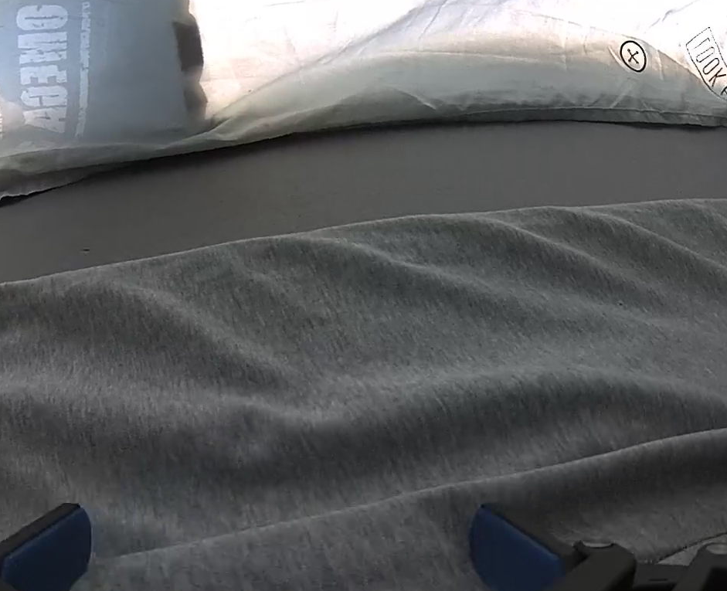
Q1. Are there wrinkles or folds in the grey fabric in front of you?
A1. Yes, the grey fabric has several soft folds.

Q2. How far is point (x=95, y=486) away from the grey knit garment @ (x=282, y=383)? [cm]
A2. 7.2 centimetres

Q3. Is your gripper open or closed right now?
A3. Open

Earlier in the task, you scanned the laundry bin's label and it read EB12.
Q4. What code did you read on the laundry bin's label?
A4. EB12

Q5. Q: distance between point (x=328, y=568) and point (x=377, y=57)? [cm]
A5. 32.5 centimetres

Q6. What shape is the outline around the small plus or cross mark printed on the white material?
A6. A circle

